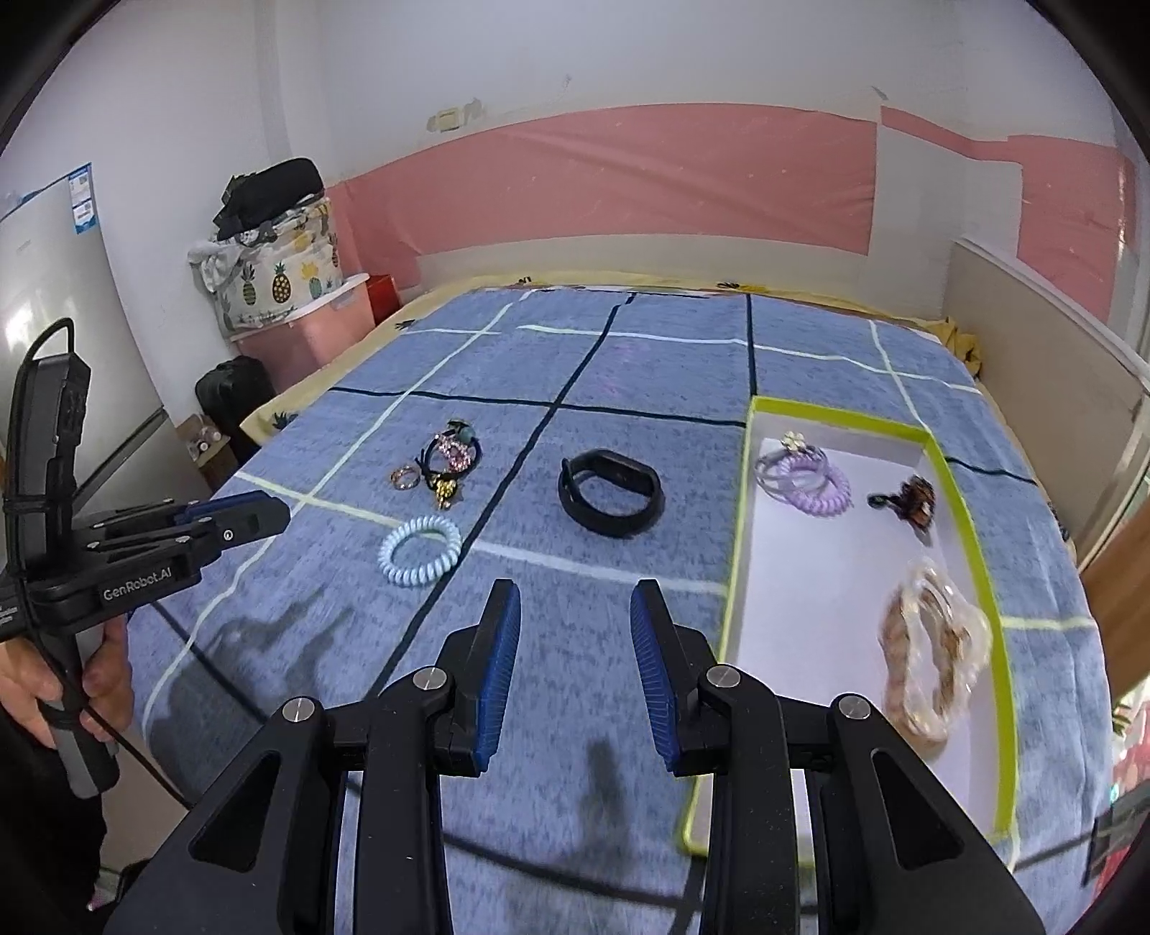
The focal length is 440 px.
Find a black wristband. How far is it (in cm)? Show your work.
Location: (601, 462)
Endpoints: (560, 474), (660, 514)
Apparent size = √((660 - 560)² + (514 - 474)²) = 108 px
Physical size ≈ 6.6 cm
Distance = focal length × physical size / apparent size = 440 × 6.6 / 108 = 26.9 cm
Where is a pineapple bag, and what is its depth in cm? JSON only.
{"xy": [289, 261], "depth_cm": 106.9}
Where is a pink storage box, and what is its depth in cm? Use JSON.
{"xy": [293, 349], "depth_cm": 123.6}
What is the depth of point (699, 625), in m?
0.20
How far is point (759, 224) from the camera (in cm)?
112.5
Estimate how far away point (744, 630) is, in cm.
19.4
